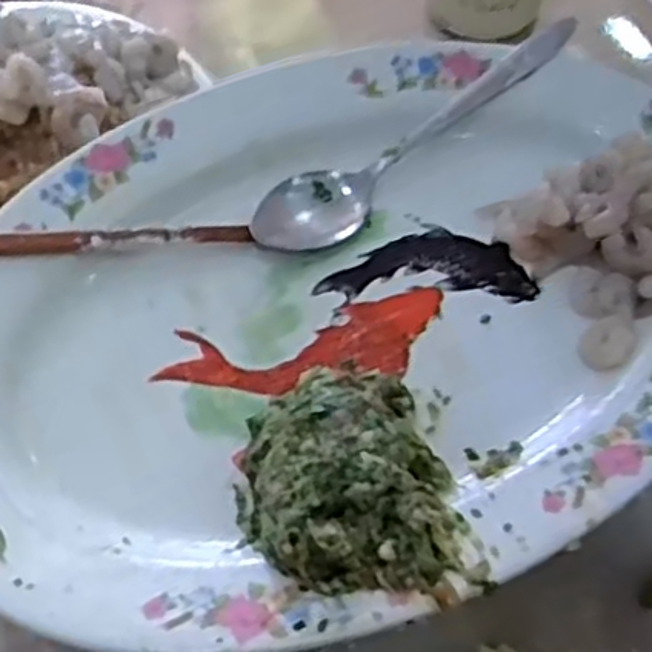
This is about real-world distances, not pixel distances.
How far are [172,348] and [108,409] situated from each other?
0.037 meters

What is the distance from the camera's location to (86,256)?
1.311ft

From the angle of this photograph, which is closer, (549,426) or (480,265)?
(549,426)

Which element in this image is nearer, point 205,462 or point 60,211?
point 205,462

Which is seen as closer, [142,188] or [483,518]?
[483,518]

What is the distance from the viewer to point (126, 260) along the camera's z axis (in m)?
0.405

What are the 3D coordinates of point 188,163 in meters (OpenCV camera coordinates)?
(-0.060, -0.071, 0.426)

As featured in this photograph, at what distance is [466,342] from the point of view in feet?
1.284

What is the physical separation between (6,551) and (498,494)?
0.167 meters

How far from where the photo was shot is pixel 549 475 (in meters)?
0.338

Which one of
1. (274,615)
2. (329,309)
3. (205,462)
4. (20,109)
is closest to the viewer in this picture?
(274,615)

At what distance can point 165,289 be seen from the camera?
40.3cm

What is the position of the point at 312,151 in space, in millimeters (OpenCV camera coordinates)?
(-6, -78, 437)

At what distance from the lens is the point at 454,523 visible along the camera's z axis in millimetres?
330

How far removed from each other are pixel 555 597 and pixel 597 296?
0.133m

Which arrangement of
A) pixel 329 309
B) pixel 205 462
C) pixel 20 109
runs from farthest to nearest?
1. pixel 20 109
2. pixel 329 309
3. pixel 205 462

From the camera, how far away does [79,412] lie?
36.7cm

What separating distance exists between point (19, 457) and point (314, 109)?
0.663ft

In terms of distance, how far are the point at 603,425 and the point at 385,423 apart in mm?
81

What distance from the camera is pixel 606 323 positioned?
1.245 ft

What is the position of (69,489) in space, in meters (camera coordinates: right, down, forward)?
(-0.091, 0.058, 0.348)

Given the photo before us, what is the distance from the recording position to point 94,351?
1.256 feet

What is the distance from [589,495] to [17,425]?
20.6 cm
